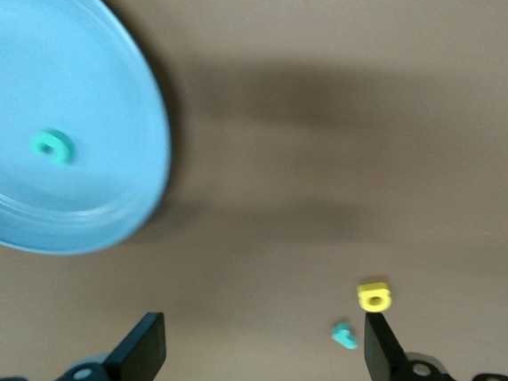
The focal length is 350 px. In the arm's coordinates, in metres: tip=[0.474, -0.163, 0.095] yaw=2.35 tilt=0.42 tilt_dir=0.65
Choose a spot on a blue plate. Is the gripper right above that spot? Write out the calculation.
Blue plate: at (85, 137)
Going straight down, the gripper lands at: (280, 206)
Error right in the image: about -0.129 m
Error up in the image: about 0.056 m
Image right, in the arm's axes = (cos(yaw), sin(yaw)) = (cos(2.35), sin(2.35)) = (-0.703, 0.711)
Image up, in the arm's axes = (-sin(yaw), cos(yaw)) = (-0.711, -0.703)
Move = error right * image right + error up * image up = -0.129 * (-0.703, 0.711) + 0.056 * (-0.711, -0.703) = (0.051, -0.131) m
New position = tip + move = (0.474, -0.163) + (0.051, -0.131) = (0.525, -0.294) m
Length of the move = sqrt(0.051^2 + (-0.131)^2) = 0.141 m
Lined up (within 0.02 m)? 0.141 >= 0.02, so no
